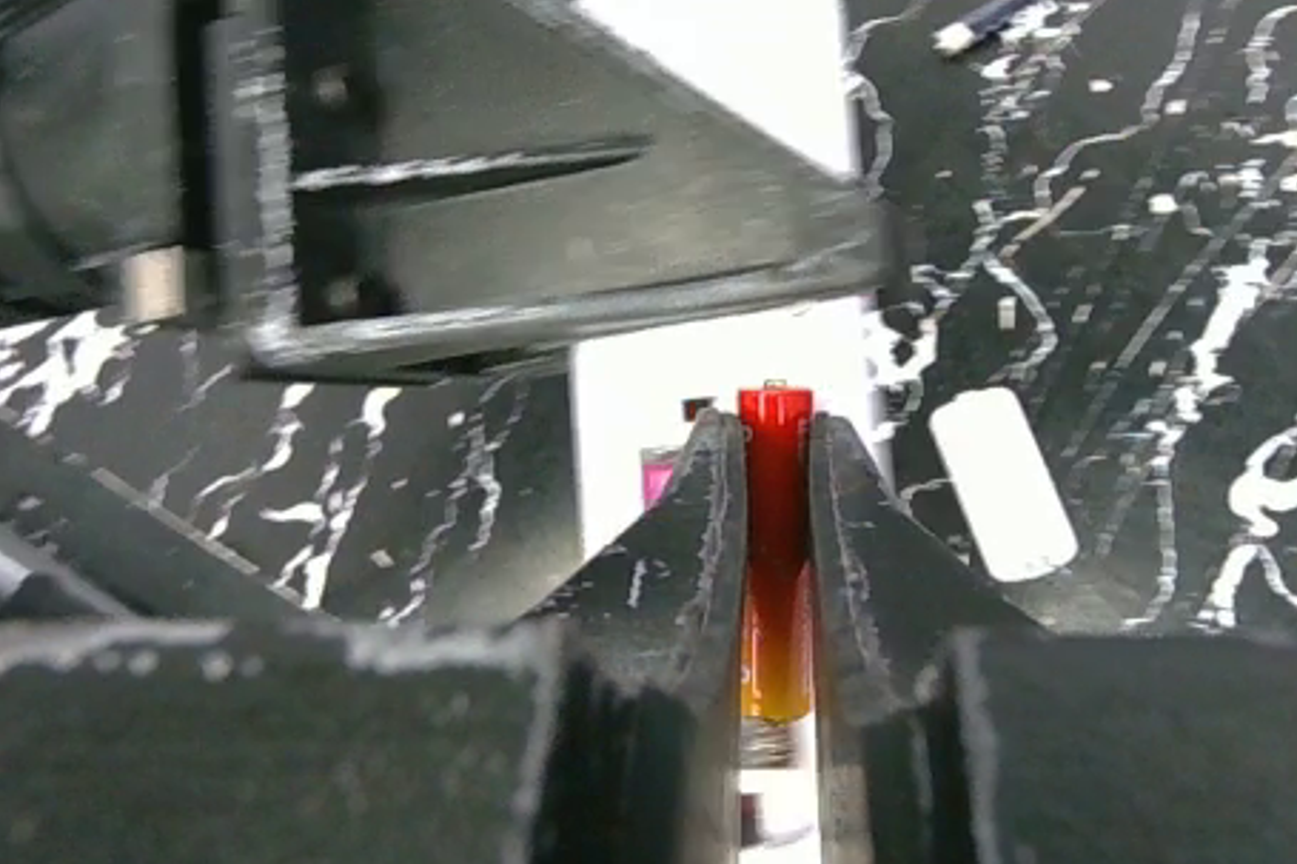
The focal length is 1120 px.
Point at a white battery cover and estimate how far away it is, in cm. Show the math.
Location: (1007, 486)
Edges: (966, 391), (1040, 576)
Span in the image = √((1040 - 966)² + (576 - 391)²) = 199 px
True span ≈ 6.4 cm
Depth = focal length × true span / span in the image = 1120 × 6.4 / 199 = 36.0 cm
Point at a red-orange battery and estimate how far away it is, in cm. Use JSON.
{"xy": [779, 554], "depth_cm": 13.6}
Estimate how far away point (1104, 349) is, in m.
0.370
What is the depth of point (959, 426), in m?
0.369
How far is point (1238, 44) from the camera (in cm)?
39.1
